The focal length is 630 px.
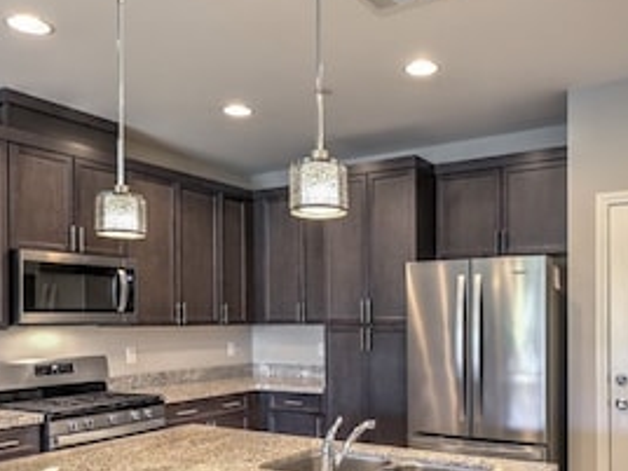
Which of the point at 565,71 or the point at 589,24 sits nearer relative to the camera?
the point at 589,24

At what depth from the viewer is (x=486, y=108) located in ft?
12.8

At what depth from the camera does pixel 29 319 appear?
3.67 metres

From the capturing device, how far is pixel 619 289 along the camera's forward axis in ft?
10.6

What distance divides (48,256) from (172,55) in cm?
138

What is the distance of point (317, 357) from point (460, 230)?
67.1 inches

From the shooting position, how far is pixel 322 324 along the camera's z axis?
4914 mm

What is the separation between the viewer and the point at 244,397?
15.3 feet

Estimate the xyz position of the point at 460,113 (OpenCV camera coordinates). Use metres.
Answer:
(0.95, -0.75, 4.01)

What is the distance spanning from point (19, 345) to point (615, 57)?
3.67 metres

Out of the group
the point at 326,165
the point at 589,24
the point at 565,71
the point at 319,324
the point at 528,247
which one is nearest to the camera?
the point at 326,165

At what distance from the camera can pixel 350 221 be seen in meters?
4.52

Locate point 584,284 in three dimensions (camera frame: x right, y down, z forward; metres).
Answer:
(1.52, 0.28, 3.35)

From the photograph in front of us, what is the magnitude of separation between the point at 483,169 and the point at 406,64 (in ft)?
4.02

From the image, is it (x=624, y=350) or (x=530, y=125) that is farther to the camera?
(x=530, y=125)

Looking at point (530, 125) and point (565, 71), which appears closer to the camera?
point (565, 71)

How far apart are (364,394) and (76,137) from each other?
8.01 ft

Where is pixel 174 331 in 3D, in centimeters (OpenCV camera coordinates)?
(-103, 76, 497)

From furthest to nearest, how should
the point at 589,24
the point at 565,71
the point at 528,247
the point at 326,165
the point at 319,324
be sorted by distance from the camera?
the point at 319,324 > the point at 528,247 > the point at 565,71 > the point at 589,24 > the point at 326,165

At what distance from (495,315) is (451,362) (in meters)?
0.40

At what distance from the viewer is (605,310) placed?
326cm

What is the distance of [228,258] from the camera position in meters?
5.00

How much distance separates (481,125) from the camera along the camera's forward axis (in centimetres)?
424
